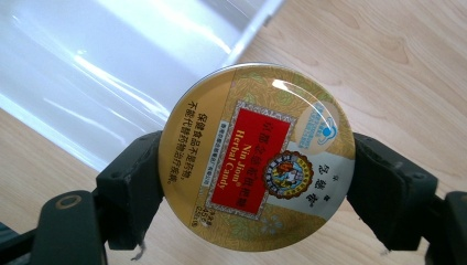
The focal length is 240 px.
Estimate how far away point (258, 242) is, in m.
0.088
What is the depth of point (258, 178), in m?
0.084
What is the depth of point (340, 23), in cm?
25.2
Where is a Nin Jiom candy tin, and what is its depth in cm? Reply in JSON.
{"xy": [257, 148], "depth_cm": 8.1}
